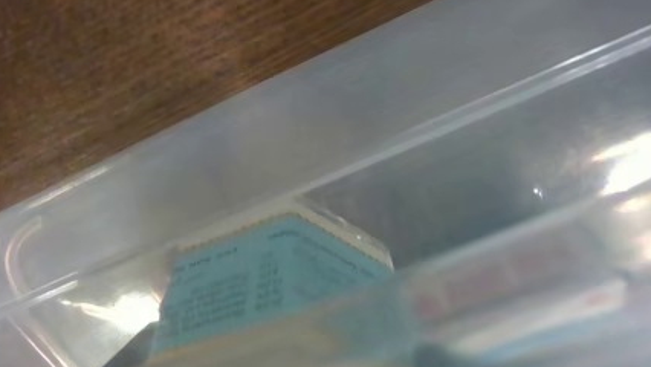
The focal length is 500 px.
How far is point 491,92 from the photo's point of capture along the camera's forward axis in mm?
122

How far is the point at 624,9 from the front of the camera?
11.7 centimetres

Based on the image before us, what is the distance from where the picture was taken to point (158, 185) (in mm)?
130

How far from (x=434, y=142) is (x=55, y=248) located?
0.109m

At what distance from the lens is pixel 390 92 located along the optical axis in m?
0.122

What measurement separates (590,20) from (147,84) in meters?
0.105

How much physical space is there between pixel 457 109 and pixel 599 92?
33mm

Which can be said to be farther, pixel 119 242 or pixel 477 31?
pixel 119 242

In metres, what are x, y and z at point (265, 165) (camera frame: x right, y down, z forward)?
(-0.016, -0.005, 0.129)

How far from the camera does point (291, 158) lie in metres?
0.128

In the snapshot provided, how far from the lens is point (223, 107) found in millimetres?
121

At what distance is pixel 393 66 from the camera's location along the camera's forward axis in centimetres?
11.9

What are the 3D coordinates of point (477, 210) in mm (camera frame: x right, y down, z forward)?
(40, 7, 134)

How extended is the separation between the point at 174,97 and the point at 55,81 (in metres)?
0.029

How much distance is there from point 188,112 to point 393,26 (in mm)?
53

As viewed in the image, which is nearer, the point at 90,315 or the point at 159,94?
the point at 159,94

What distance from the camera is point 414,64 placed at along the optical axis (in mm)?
120

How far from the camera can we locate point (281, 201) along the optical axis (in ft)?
0.436

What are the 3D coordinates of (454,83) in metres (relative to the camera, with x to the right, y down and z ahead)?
(0.031, -0.024, 0.122)

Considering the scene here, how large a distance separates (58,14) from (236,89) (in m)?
0.044
